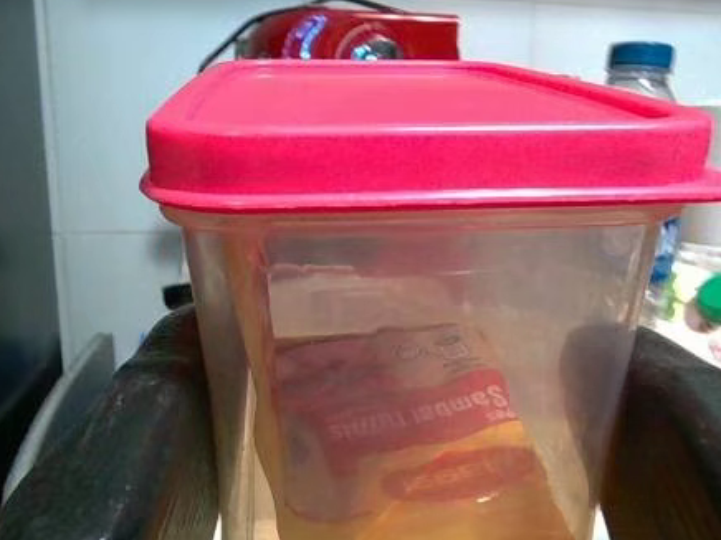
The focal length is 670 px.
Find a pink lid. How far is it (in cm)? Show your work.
Pixel: (257, 137)
Endpoints: (148, 139), (709, 128)
Apparent span = sqrt((709 - 148)**2 + (139 - 128)**2) = 561 px
Physical span ~ 5.5 cm
Distance = focal length * physical span / apparent span = 670 * 5.5 / 561 = 6.6 cm
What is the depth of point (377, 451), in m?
0.09
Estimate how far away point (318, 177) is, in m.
0.06
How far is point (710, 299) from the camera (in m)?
0.38
